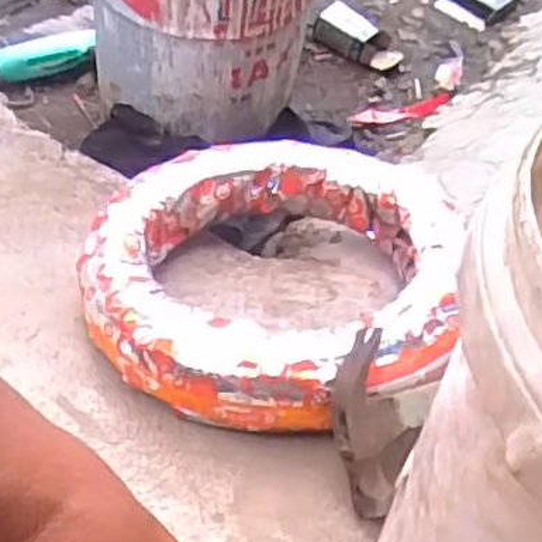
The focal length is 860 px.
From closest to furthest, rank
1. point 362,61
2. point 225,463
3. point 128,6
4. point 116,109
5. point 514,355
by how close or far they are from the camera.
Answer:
point 514,355 → point 225,463 → point 128,6 → point 116,109 → point 362,61

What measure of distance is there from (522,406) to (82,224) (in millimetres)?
648

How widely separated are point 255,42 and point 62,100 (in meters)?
0.358

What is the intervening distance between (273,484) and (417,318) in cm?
17.4

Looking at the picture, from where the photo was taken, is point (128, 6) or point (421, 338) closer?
point (421, 338)

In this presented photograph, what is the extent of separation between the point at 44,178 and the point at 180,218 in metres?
0.206

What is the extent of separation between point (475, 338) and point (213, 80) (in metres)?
0.765

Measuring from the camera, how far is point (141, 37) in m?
1.008

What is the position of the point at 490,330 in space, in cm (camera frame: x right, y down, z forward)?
(8.2, 2.2, 33.3)

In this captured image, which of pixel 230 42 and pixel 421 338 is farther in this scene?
pixel 230 42

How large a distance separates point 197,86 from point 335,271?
33.0cm

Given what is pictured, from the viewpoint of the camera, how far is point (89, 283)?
73.1cm

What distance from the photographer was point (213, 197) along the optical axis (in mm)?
875

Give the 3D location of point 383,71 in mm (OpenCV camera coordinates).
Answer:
(192, -343, 1497)

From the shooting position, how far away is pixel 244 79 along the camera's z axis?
3.471ft

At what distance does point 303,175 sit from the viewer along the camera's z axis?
893 millimetres

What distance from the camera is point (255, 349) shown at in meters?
0.661

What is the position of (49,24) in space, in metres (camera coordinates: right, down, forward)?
(-0.358, -0.400, 1.367)

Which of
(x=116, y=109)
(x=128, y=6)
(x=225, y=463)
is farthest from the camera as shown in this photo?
(x=116, y=109)

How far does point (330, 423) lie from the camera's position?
2.165 feet

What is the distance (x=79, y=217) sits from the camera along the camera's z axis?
895 millimetres

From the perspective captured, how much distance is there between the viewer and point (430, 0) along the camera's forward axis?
1.768m

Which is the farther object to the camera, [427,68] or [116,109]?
[427,68]
